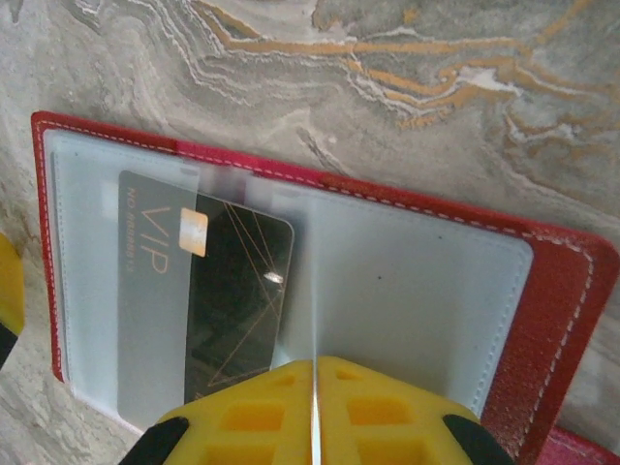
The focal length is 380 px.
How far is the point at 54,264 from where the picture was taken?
5.25 inches

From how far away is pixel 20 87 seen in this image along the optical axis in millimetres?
131

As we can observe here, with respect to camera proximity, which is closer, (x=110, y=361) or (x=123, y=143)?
(x=123, y=143)

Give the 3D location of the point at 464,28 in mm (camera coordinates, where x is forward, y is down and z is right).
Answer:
(70, -38, 28)

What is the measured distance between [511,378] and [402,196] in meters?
0.045

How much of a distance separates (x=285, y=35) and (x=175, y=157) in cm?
4.3

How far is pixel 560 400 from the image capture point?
76mm

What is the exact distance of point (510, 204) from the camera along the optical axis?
7.3 centimetres

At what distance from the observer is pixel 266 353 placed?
0.334ft

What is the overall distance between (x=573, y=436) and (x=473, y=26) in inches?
3.29

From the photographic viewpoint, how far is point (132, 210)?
4.37 inches

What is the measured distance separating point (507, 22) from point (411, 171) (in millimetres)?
31

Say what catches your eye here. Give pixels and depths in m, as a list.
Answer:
- half-pocketed credit card [242, 292]: 0.100 m
- card holder [557, 320]: 0.072 m

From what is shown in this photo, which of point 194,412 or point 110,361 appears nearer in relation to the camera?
point 194,412

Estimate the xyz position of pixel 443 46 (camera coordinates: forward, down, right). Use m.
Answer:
(0.072, -0.036, 0.025)

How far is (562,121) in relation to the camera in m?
0.066

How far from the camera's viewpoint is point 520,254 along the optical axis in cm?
7.3

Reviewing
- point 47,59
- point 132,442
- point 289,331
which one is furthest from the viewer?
point 132,442
